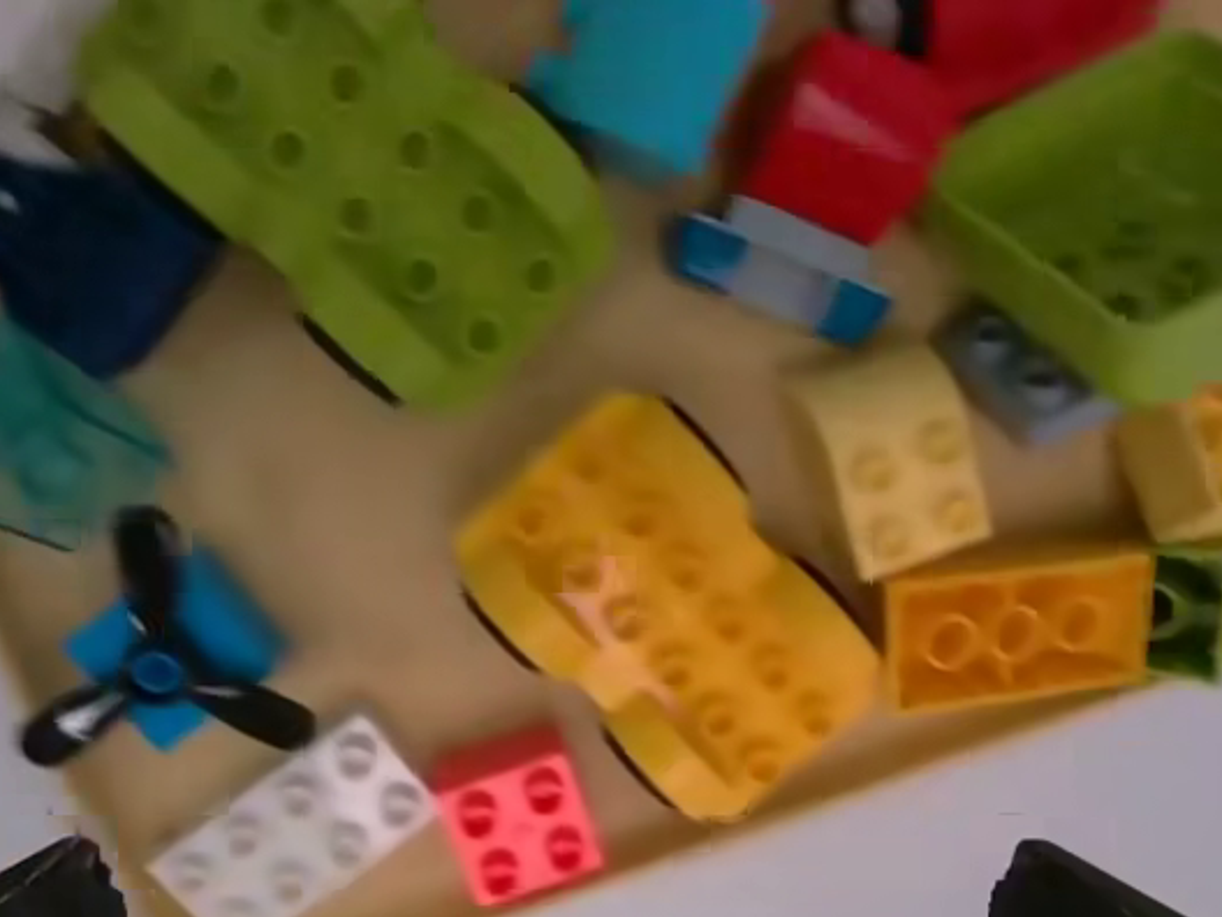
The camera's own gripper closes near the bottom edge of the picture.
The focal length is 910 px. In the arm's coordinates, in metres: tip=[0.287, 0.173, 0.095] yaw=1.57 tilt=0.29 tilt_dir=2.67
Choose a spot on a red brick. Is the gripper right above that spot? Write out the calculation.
Red brick: at (521, 818)
Spot straight below the gripper: (486, 633)
Offset right in the image ≈ 0.007 m
Offset up in the image ≈ -0.046 m
Image right, in the arm's axes = (cos(yaw), sin(yaw)) = (cos(1.57), sin(1.57)) = (0.001, 1.000)
Image up, in the arm's axes = (-sin(yaw), cos(yaw)) = (-1.000, 0.001)
Move = offset right · image right + offset up · image up = 0.007 · (0.001, 1.000) + (-0.046) · (-1.000, 0.001) = (0.046, 0.007) m
New position = tip + move = (0.287, 0.173) + (0.046, 0.007) = (0.333, 0.180) m
Length of the move = √(0.046² + 0.007²) = 0.047 m
Lined up (within 0.02 m)? 0.047 ≥ 0.02, so no
